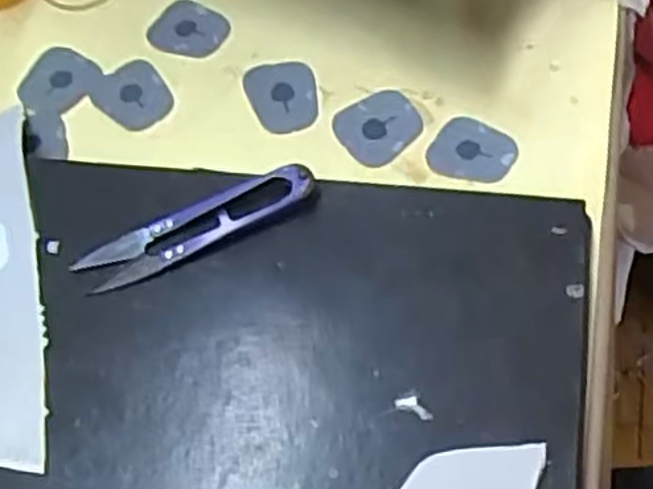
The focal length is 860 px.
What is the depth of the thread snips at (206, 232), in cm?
35.0
